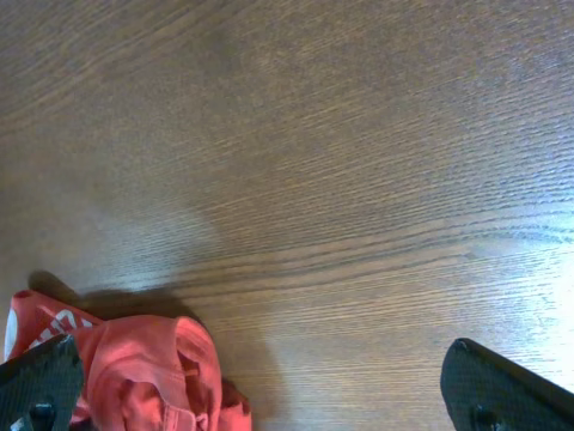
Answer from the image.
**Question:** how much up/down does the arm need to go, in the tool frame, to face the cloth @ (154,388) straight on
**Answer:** That's 0.16 m down, gripper frame.

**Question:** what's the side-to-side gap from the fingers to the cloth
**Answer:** Should be 0.08 m to the left.

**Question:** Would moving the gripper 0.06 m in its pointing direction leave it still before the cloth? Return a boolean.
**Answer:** true

